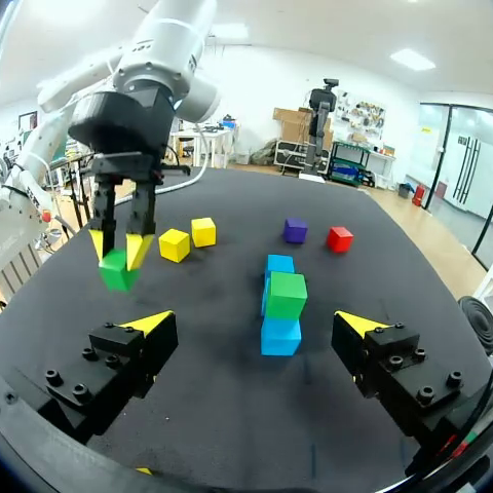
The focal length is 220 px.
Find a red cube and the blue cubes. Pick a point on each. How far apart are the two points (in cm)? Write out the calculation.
Red cube: at (339, 238), depth ≈ 33.0 cm
Blue cubes: at (280, 335), depth ≈ 16.6 cm
Difference in the image plane ≈ 13.3 cm
Depth difference = 33.0 - 16.6 = 16.4 cm
Distance = √(difference in the image plane² + depth difference²) = √(13.3² + 16.4²) = 21.1 cm
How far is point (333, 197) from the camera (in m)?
0.572
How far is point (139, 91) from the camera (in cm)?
14.4
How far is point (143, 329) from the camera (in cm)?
7.2
